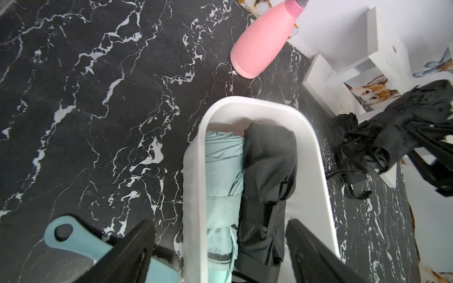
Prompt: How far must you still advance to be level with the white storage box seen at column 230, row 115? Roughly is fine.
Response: 11 cm

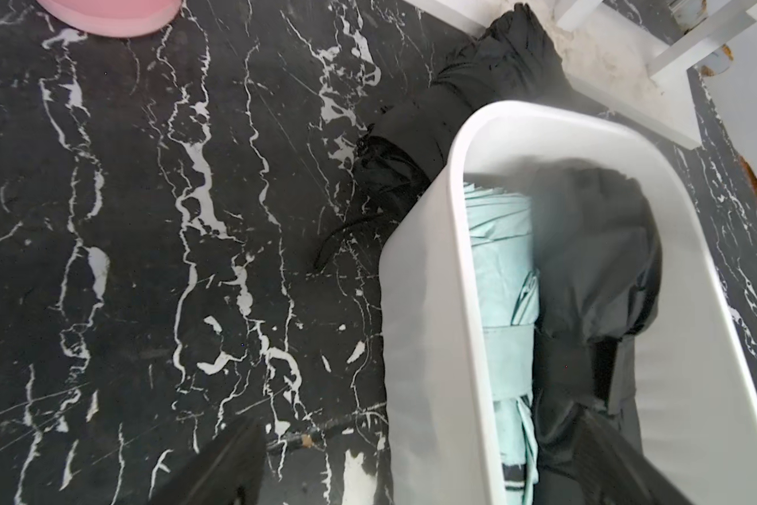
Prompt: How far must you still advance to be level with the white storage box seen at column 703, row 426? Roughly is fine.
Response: 7 cm

